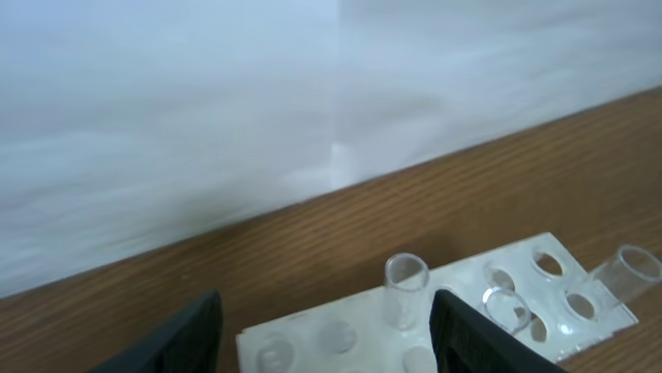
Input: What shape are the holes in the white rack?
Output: Round
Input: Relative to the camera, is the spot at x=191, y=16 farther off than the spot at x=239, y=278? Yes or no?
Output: no
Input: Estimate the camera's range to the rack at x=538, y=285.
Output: roughly 0.169 m
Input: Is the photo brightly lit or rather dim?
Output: Rather dim
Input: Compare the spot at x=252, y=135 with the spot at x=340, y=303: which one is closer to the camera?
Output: the spot at x=340, y=303
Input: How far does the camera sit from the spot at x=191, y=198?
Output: roughly 0.276 m
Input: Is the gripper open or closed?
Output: The gripper is open, with a gap between its two dark fingers.
